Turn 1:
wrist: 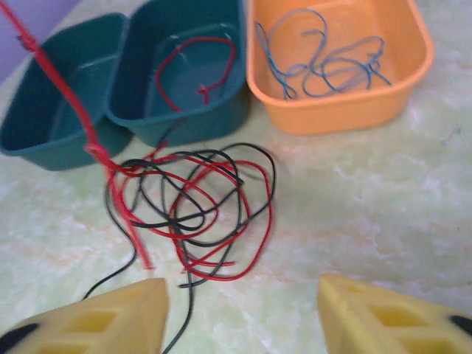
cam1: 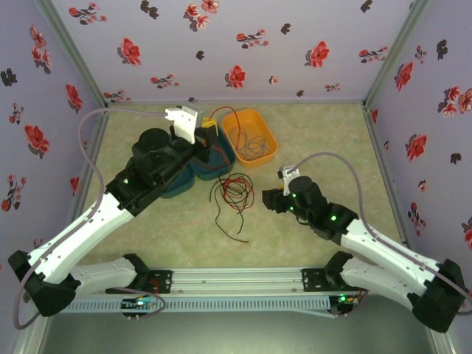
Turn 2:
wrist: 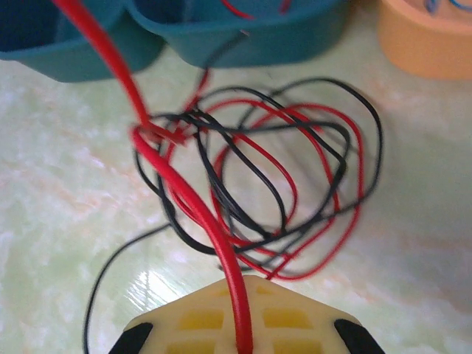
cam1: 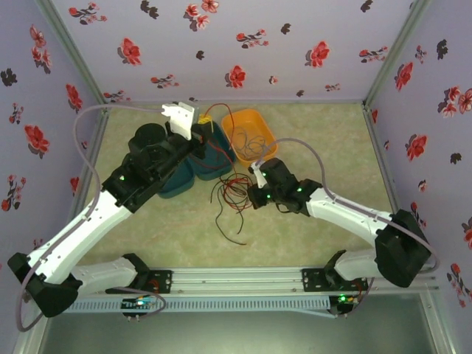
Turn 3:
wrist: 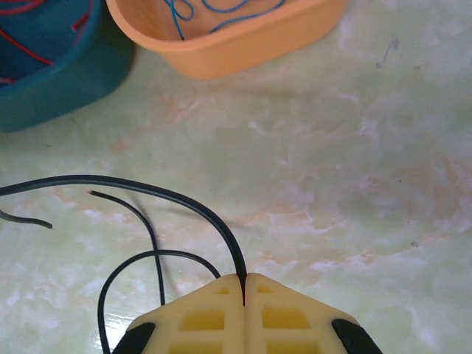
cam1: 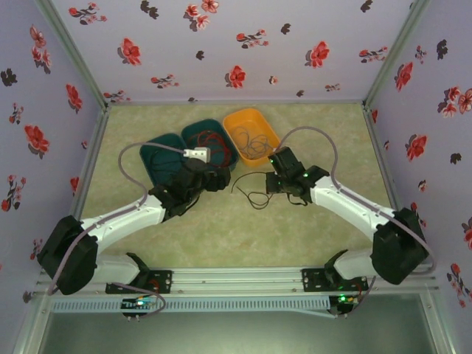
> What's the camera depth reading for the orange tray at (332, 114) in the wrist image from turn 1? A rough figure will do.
That's 0.26 meters.
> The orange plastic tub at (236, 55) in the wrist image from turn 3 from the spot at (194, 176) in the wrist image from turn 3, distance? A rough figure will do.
0.09 meters
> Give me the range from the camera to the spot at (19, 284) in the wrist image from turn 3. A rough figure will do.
Estimated at 0.23 meters.
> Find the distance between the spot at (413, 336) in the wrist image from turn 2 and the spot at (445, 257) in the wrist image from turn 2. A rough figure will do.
approx 0.05 meters
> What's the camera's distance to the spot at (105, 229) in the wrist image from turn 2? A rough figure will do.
0.25 meters, roughly.
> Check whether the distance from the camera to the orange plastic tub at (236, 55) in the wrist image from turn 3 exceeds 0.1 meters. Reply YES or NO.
YES
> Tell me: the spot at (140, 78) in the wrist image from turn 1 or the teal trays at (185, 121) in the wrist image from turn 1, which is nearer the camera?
The nearer one is the teal trays at (185, 121) in the wrist image from turn 1.
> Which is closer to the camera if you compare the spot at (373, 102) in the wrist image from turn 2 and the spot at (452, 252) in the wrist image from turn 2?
The spot at (452, 252) in the wrist image from turn 2 is closer to the camera.
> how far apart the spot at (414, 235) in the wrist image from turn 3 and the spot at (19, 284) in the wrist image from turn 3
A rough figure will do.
Just about 0.30 meters.
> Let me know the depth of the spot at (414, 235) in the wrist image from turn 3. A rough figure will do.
I'd say 0.19 meters.
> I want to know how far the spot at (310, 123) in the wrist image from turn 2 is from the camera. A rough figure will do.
Around 0.21 meters.
